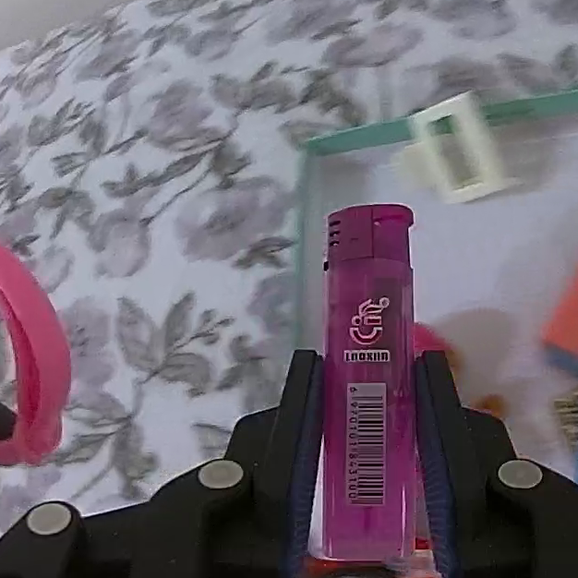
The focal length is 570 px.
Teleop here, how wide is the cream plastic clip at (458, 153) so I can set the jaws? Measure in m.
I'd say 0.051 meters.
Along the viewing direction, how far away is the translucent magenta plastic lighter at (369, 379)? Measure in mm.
That's 115 millimeters.
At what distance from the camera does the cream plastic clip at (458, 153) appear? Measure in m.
Its depth is about 0.289 meters.
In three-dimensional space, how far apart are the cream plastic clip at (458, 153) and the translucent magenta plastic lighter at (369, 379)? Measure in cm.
19.3 centimeters or so.
